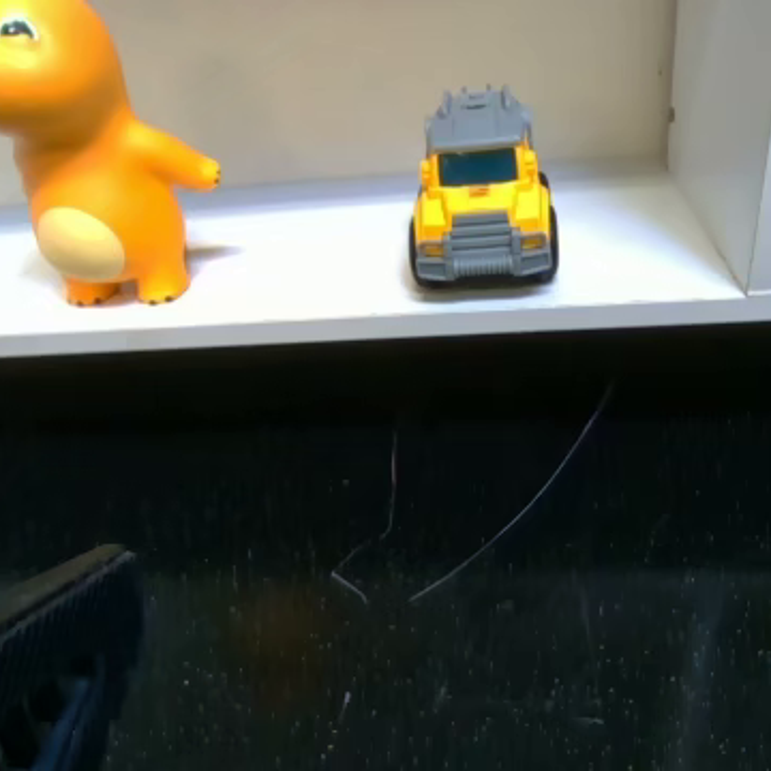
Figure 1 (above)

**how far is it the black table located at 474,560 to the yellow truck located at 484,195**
~153 mm

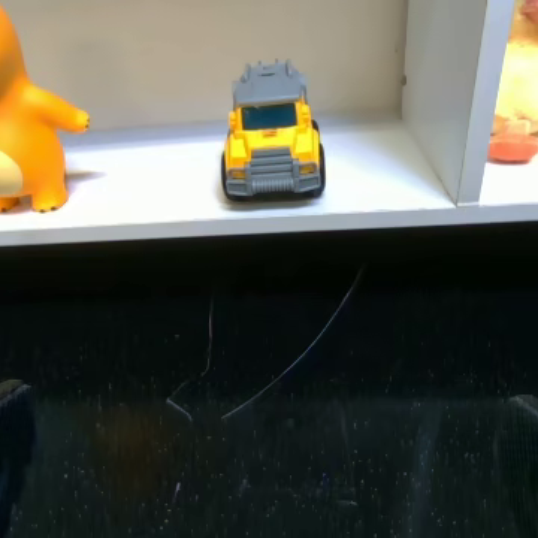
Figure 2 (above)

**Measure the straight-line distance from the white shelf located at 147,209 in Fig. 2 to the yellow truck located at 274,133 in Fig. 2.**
~98 mm

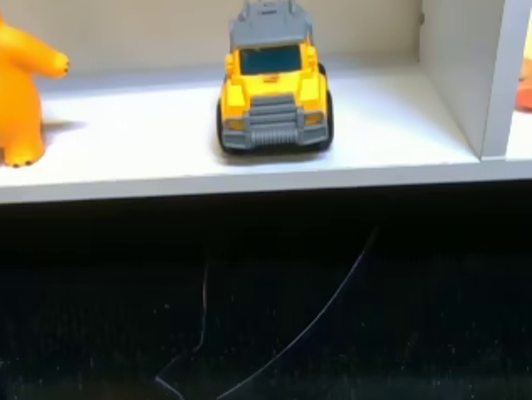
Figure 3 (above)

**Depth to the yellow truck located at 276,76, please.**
~284 mm

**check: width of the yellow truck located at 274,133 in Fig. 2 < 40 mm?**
no

